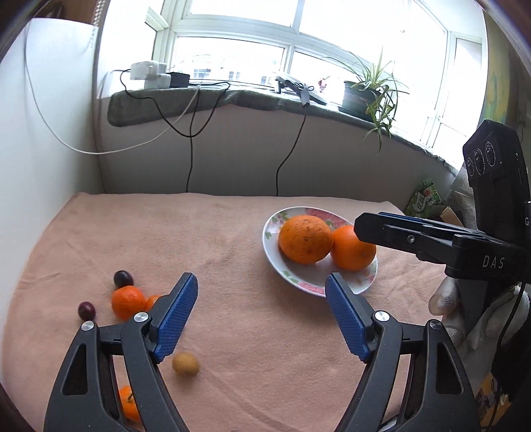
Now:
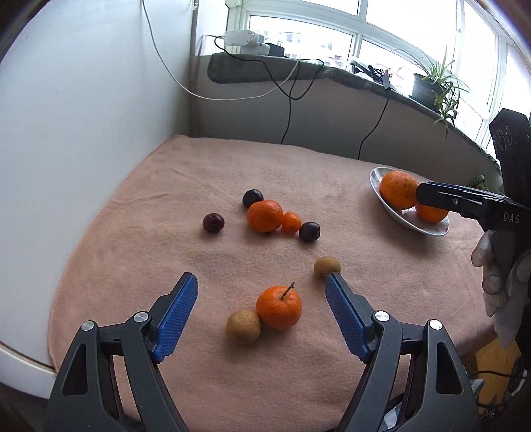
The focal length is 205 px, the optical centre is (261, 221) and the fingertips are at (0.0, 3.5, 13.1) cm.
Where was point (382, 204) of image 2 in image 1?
[273, 266]
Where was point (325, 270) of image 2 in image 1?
[180, 371]
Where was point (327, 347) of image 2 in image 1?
out of view
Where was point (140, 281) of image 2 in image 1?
[45, 363]
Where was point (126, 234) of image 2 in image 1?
[33, 317]
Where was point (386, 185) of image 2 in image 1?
[284, 239]
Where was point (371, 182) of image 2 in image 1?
[265, 237]
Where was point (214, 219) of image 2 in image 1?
[85, 309]
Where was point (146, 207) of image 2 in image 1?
[44, 288]
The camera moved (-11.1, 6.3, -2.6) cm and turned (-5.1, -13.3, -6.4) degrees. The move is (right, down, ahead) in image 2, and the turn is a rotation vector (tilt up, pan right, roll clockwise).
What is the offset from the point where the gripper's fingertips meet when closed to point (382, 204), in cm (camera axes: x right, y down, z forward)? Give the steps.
Match in image 1: (273, 266)
Lens distortion: too large to triangulate
Estimated depth ≈ 27.6 cm
Right of the camera ≈ 18.6 cm
Down from the camera ≈ -2.6 cm
Offset = (right, down, depth) - fingertips = (18.6, -2.6, 27.6) - (0.0, 3.5, 13.1) = (18.6, -6.1, 14.5) cm
Between the fingers? no
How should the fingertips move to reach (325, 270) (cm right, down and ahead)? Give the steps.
Match in image 1: (180, 371)
Lens distortion: too large to triangulate
Estimated depth ≈ 18.2 cm
Right of the camera ≈ 6.0 cm
Down from the camera ≈ 4.7 cm
Offset = (right, down, depth) - fingertips = (6.0, 4.7, 18.2) - (0.0, 3.5, 13.1) = (6.0, 1.2, 5.1) cm
Between the fingers? no
